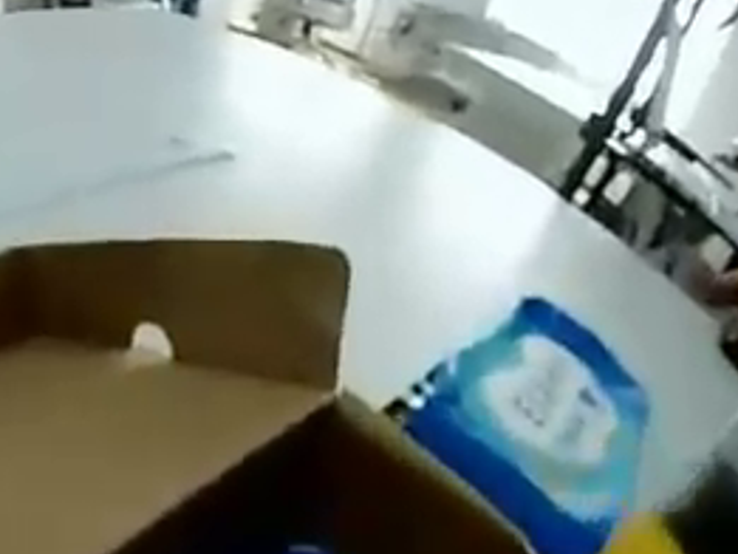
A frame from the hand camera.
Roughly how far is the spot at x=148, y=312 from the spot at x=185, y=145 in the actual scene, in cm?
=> 32.1 cm
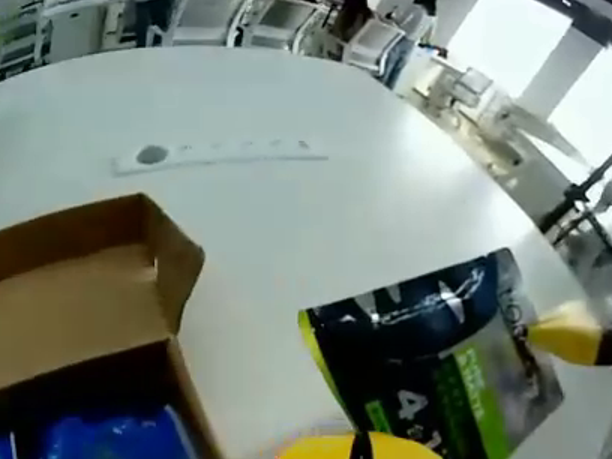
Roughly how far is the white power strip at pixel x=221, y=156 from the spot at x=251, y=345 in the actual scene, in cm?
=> 25.1 cm
